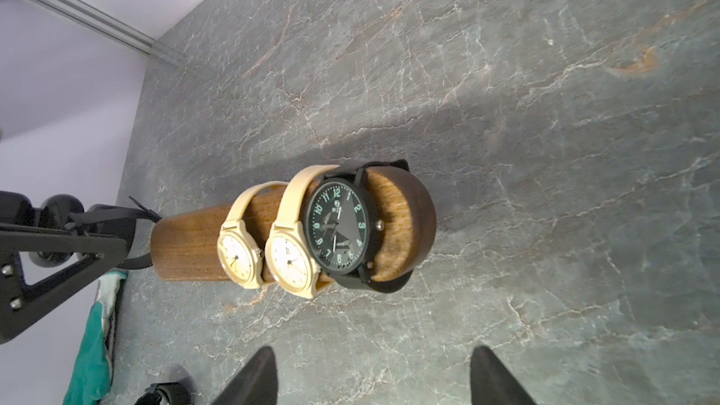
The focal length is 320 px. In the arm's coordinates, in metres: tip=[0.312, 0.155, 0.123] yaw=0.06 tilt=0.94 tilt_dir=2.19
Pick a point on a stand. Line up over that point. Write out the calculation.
Stand: pixel (405, 225)
Where the gripper would land: (486, 331)
Offset right in the image ≈ -0.004 m
Offset up in the image ≈ 0.044 m
Image right, in the arm's axes = (cos(yaw), sin(yaw)) = (cos(0.06), sin(0.06)) = (0.998, 0.060)
Image up, in the arm's axes = (-sin(yaw), cos(yaw)) = (-0.060, 0.998)
Move = offset right · image right + offset up · image up = -0.004 · (0.998, 0.060) + 0.044 · (-0.060, 0.998) = (-0.007, 0.044) m
New position = tip + move = (0.312, 0.155) + (-0.007, 0.044) = (0.305, 0.199) m
Length of the move = √((-0.007)² + 0.044²) = 0.045 m
Lined up already (within 0.02 m)? 0.045 ≥ 0.02, so no
